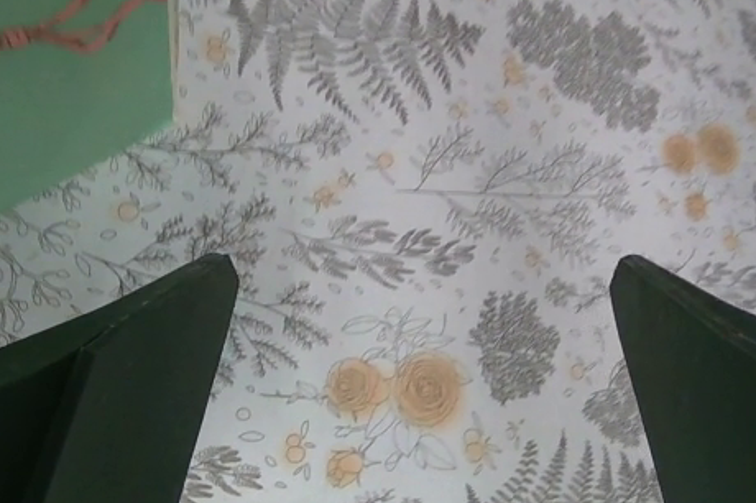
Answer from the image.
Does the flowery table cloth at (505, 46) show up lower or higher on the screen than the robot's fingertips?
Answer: Higher
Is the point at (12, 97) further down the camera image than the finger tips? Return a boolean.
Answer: False
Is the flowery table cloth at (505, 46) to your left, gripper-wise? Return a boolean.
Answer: False
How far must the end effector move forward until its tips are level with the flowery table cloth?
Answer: 25.6 cm
